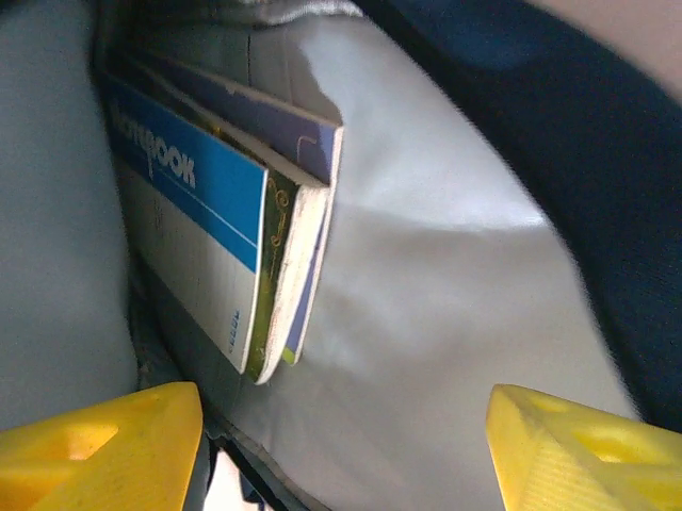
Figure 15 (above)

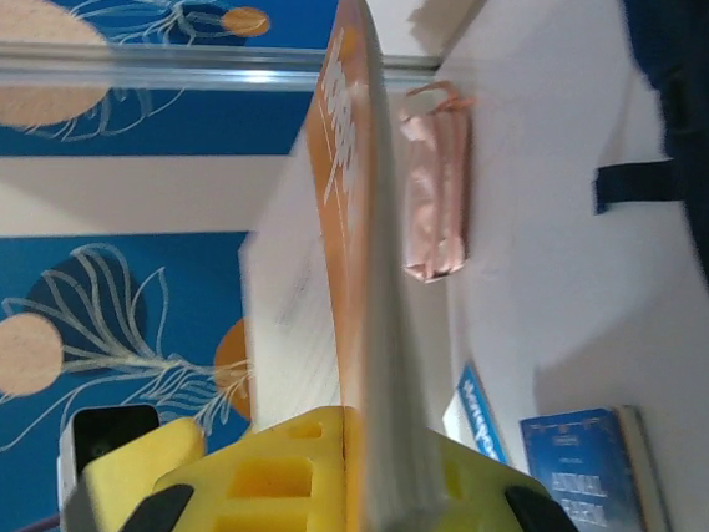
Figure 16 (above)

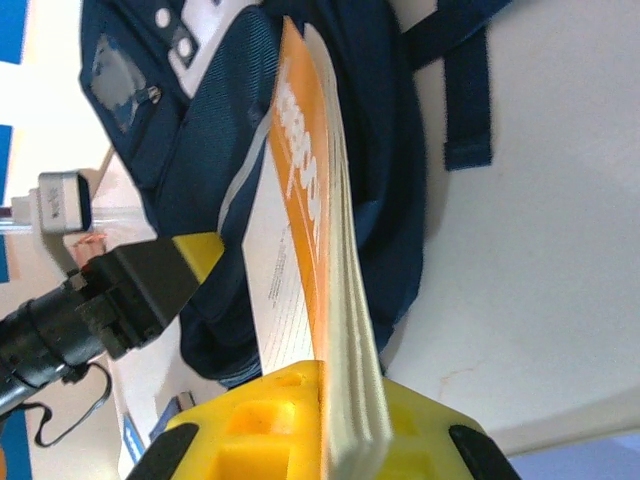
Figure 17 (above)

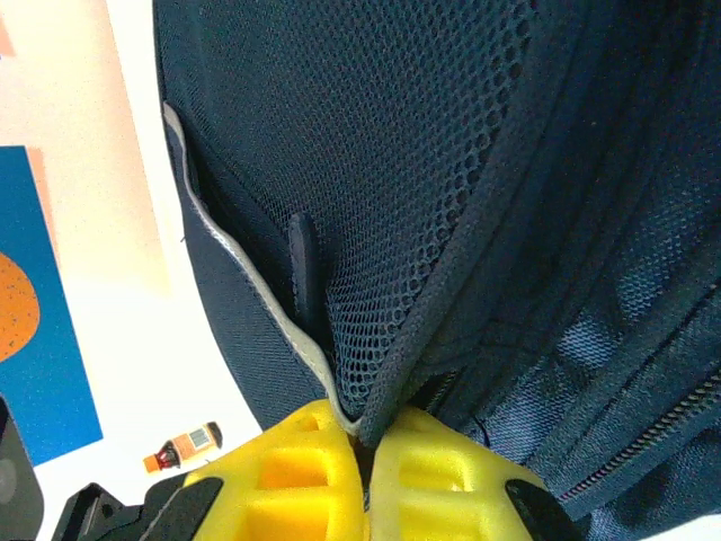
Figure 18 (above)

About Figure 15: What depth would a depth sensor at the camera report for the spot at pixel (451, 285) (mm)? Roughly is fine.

203 mm.

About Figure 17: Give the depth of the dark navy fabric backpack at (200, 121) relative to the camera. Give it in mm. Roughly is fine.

301 mm.

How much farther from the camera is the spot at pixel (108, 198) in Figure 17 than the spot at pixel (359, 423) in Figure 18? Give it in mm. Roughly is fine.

601 mm.

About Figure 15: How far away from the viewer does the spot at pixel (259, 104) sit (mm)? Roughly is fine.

225 mm.

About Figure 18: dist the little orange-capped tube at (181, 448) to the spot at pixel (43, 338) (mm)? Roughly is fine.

234 mm.

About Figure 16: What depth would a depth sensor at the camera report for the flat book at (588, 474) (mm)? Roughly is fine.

355 mm.

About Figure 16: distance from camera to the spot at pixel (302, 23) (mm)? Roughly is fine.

617 mm.

